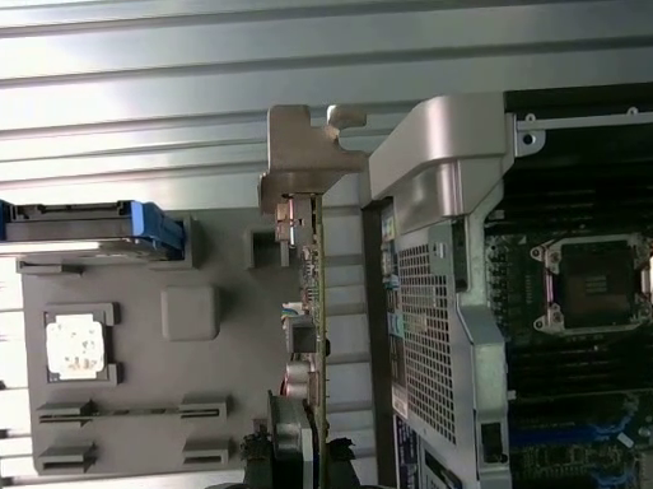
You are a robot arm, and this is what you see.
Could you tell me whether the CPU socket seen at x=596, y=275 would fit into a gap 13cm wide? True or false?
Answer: true
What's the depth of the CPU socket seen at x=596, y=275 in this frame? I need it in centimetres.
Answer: 38.8cm
